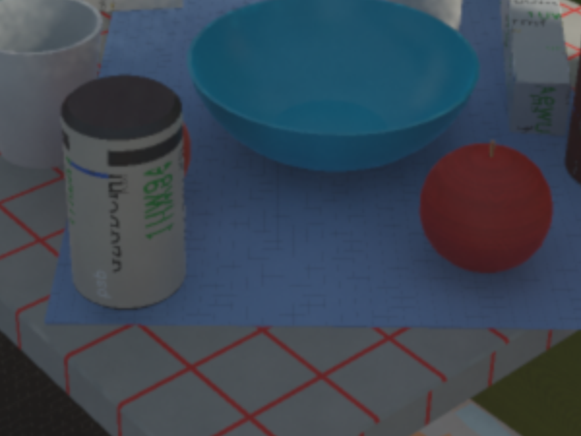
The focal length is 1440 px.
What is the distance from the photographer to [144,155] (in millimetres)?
770

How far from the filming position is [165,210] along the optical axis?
79.9 centimetres

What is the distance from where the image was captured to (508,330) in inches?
32.46

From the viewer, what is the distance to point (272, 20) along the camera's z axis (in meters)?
1.032

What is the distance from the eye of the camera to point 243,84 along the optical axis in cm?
101.0

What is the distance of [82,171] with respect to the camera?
0.779 meters

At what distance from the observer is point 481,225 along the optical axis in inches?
32.34

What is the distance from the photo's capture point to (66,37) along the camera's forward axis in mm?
965

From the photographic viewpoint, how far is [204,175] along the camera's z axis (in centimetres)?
94.8
